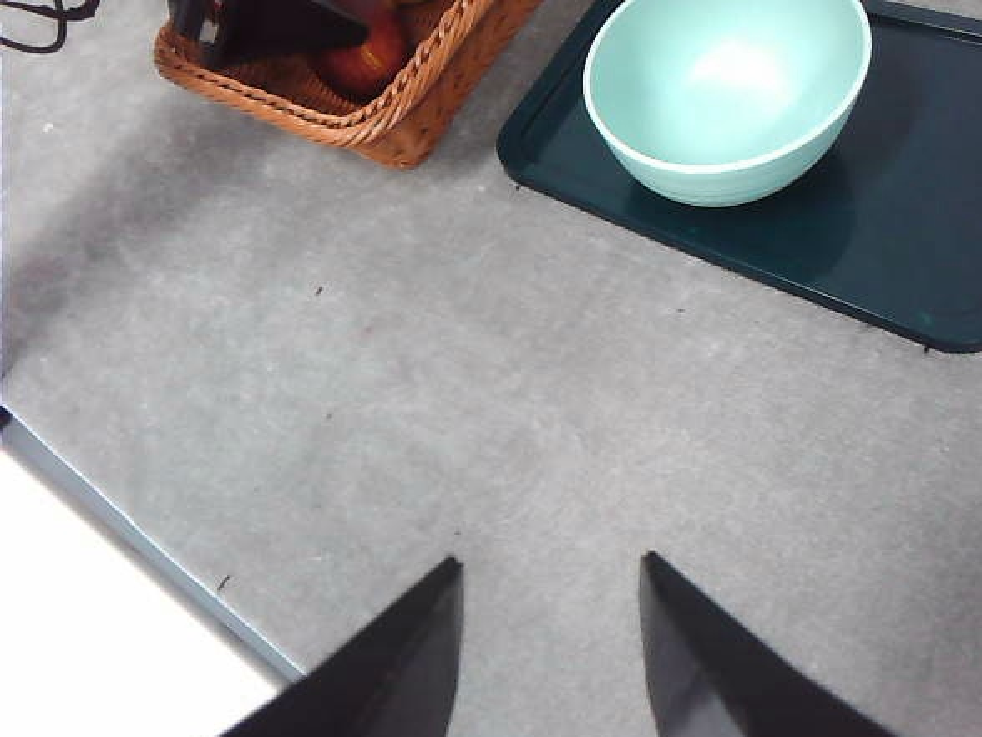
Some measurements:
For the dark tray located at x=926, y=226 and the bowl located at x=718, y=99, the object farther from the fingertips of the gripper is the bowl.
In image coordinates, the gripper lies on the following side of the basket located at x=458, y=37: right.
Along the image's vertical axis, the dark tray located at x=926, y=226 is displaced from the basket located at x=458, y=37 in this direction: down.
